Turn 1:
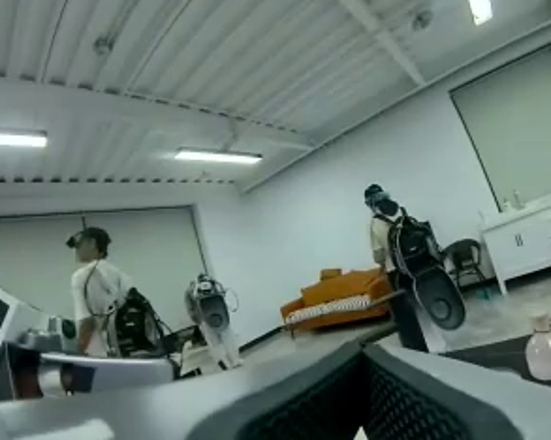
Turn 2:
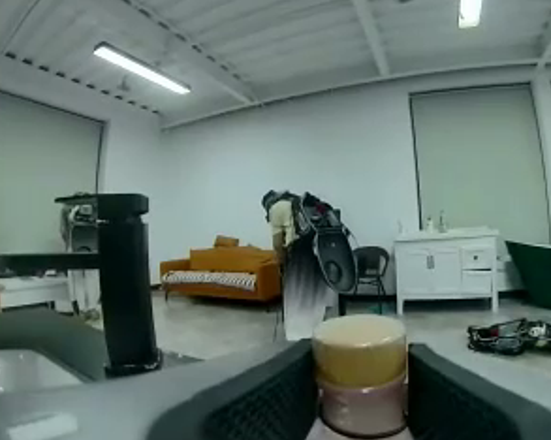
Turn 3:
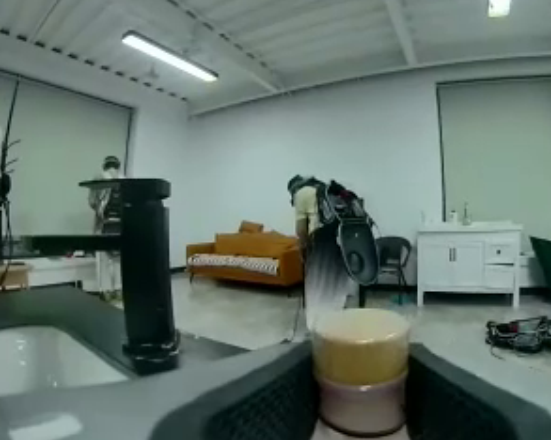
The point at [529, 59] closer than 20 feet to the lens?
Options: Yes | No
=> Yes
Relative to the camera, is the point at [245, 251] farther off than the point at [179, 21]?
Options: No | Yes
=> Yes
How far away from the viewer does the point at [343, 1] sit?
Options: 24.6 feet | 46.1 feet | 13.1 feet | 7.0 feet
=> 7.0 feet
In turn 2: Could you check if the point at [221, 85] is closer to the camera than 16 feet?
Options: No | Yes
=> Yes
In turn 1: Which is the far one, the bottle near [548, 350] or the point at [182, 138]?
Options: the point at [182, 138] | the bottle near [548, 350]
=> the point at [182, 138]
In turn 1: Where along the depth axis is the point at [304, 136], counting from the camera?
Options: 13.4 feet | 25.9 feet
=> 13.4 feet
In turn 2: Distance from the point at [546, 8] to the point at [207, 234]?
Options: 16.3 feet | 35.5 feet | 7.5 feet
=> 16.3 feet
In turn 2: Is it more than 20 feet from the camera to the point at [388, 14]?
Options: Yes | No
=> No
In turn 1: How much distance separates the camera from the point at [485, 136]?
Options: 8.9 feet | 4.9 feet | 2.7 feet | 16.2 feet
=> 8.9 feet
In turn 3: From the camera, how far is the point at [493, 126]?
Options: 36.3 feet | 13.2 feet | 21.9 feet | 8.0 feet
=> 8.0 feet
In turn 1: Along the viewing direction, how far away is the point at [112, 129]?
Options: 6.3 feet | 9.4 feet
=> 9.4 feet
